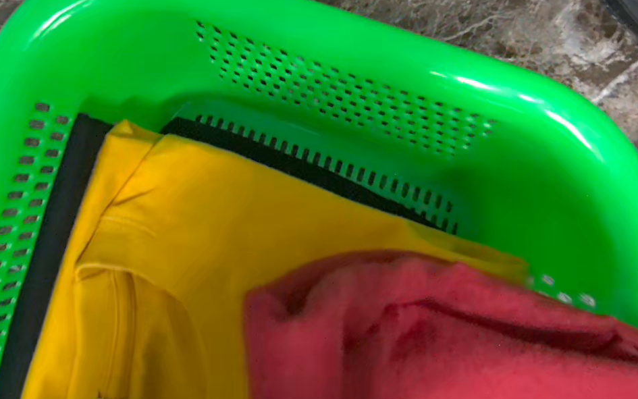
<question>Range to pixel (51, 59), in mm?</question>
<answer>171 mm</answer>
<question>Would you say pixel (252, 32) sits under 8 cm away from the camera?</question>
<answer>nope</answer>
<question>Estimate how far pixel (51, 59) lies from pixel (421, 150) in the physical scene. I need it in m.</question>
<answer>0.167 m</answer>
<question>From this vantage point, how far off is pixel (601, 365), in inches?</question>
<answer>4.9 in</answer>
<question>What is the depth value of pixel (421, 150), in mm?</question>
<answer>225 mm</answer>
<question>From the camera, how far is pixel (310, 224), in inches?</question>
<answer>8.1 in</answer>
